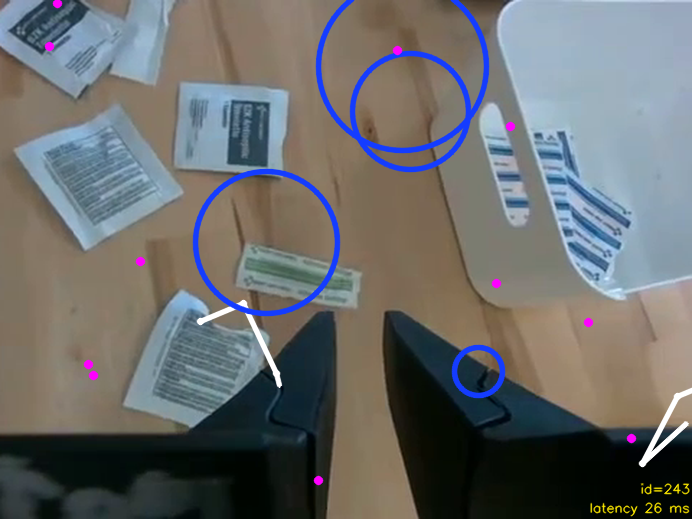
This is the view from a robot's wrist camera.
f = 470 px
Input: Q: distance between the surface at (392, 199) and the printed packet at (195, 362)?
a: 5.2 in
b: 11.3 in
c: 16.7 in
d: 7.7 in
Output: a
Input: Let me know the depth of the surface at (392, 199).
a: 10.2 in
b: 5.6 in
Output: a
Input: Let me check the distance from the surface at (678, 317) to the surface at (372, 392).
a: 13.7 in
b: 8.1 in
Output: b
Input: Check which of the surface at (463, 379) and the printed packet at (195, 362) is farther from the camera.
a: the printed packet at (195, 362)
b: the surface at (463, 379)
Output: a
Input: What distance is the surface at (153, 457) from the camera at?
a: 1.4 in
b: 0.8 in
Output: a
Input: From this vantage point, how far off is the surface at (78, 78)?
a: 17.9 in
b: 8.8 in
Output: b
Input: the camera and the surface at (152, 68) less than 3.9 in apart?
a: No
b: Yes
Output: a
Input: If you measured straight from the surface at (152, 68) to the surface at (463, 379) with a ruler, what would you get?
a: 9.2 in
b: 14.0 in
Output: a
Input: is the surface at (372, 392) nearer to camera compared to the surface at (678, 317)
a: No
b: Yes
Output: b
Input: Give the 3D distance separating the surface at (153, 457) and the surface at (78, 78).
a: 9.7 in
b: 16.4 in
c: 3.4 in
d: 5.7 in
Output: a
